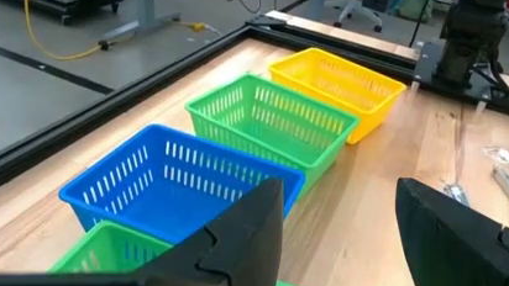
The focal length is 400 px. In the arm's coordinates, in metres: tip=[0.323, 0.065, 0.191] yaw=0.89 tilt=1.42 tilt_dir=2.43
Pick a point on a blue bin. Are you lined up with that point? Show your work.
Blue bin: at (169, 180)
Going straight down, the gripper lands: below the image
Gap right in the image ≈ -0.110 m
Gap up in the image ≈ 0.220 m
Image right, in the arm's axes = (cos(yaw), sin(yaw)) = (cos(0.89), sin(0.89)) = (0.629, 0.777)
Image up, in the arm's axes = (-sin(yaw), cos(yaw)) = (-0.777, 0.629)
Move = gap right · image right + gap up · image up = -0.110 · (0.629, 0.777) + 0.220 · (-0.777, 0.629) = (-0.240, 0.053) m
Goal = tip + move = (0.323, 0.065) + (-0.240, 0.053) = (0.083, 0.118) m
Length of the move = √((-0.240)² + 0.053²) = 0.246 m
Lined up (within 0.02 m)? 0.246 ≥ 0.02, so no
